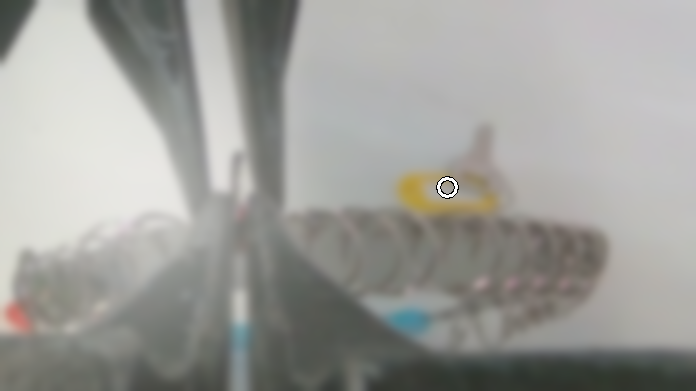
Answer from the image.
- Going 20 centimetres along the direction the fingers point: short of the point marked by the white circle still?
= No.
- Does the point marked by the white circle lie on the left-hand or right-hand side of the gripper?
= right
